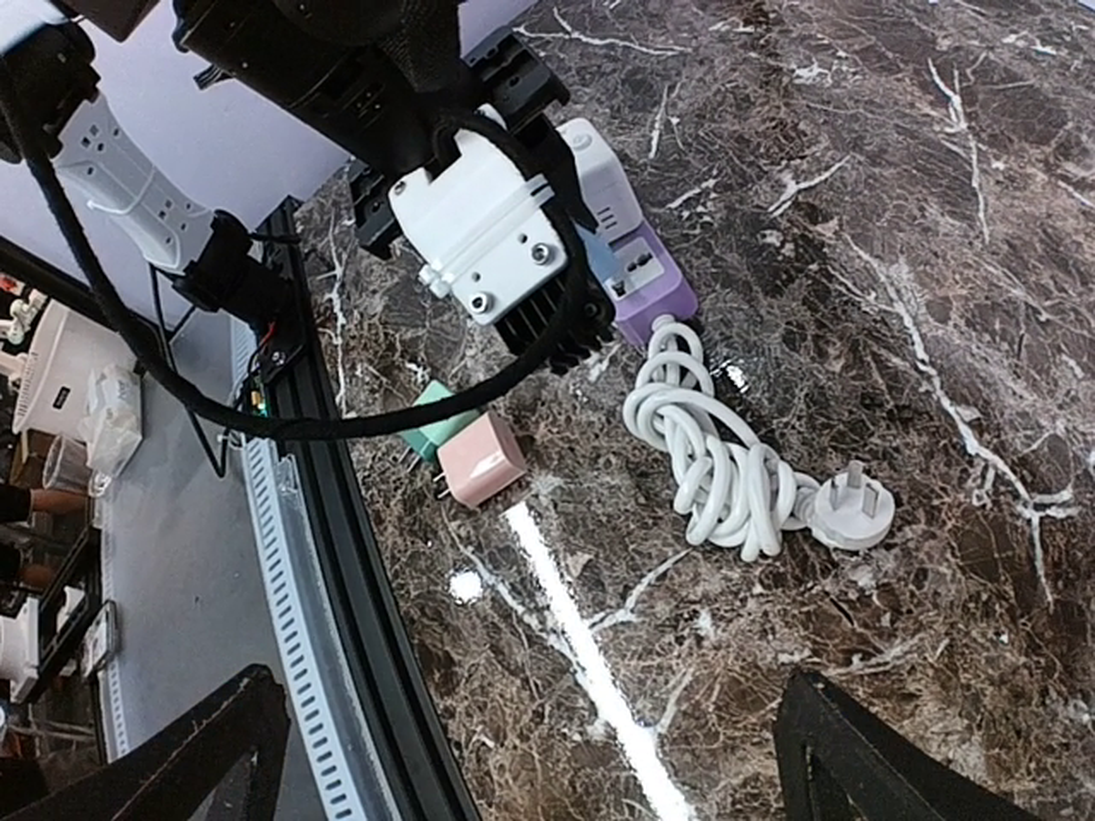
<question>If a photographer sorted just the pink plug near [481, 460] and the white plug near [852, 505] into near and far layers, would the pink plug near [481, 460] go in the background or the foreground? Return JSON.</question>
<answer>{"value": "the background"}</answer>
<question>Which side of the pink plug near [481, 460], right or left, should a spoon go if it must sit between the pink plug near [481, 460] and the white plug near [852, 505] in the picture? Return JSON.</question>
<answer>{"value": "right"}</answer>
<question>If the pink plug near [481, 460] and the white plug near [852, 505] traded places in a tray, with the pink plug near [481, 460] moving to where the white plug near [852, 505] is, which way in the image would the pink plug near [481, 460] move, left or right? Return JSON.</question>
<answer>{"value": "right"}</answer>
<question>A helper must lay a rope straight from the camera to one object. Which requires the longest rope, the pink plug near [481, 460] or the white plug near [852, 505]? Return JSON.</question>
<answer>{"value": "the pink plug"}</answer>
